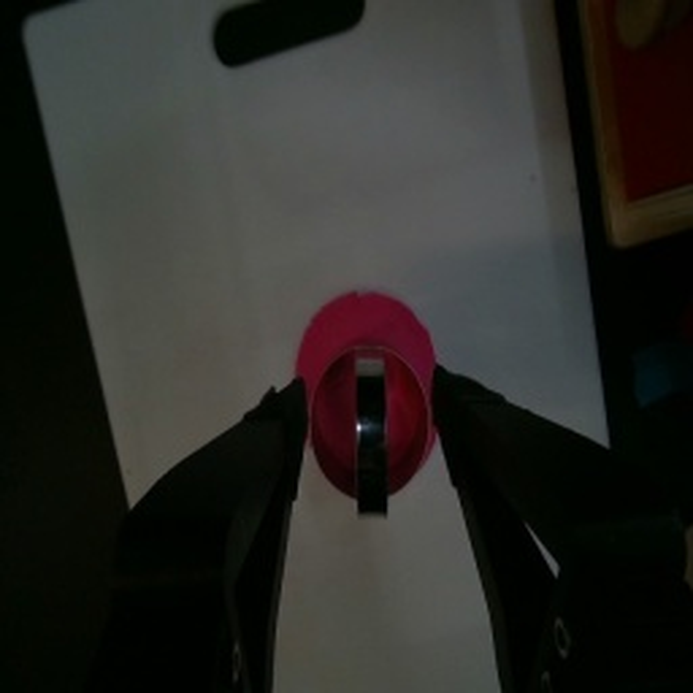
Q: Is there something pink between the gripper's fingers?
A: Yes, there is.
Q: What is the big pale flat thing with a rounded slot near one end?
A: A white cutting board
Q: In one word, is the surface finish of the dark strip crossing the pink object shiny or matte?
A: Shiny
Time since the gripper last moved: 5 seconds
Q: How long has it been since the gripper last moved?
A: 5 seconds
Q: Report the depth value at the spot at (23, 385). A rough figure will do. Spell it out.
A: Nine inches.
